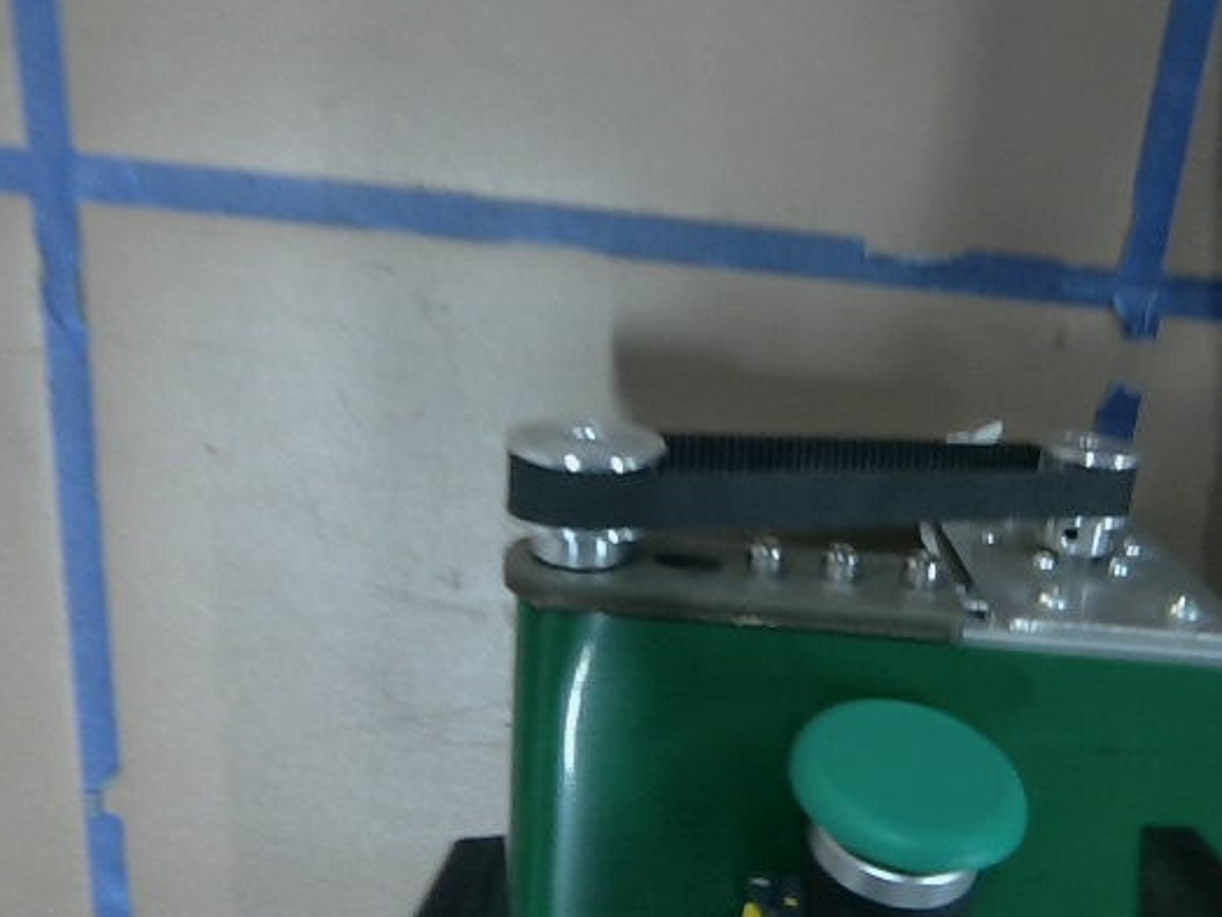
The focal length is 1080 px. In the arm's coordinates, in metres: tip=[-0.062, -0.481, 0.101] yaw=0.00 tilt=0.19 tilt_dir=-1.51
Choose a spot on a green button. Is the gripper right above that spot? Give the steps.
Green button: at (906, 792)
Going straight down, the gripper lands at: (802, 772)
Gap right in the image ~ 0.017 m
Gap up in the image ~ -0.002 m
Image right, in the arm's axes = (cos(yaw), sin(yaw)) = (cos(0.00), sin(0.00)) = (1.000, 0.000)
Image up, in the arm's axes = (-sin(yaw), cos(yaw)) = (0.000, 1.000)
Move = gap right * image right + gap up * image up = 0.017 * (1.000, 0.000) + (-0.002) * (0.000, 1.000) = (0.017, -0.002) m
New position = tip + move = (-0.062, -0.481) + (0.017, -0.002) = (-0.045, -0.483) m
Distance to move = sqrt(0.017**2 + (-0.002)**2) = 0.017 m
Lined up (within 0.02 m)? 0.017 < 0.02, so yes
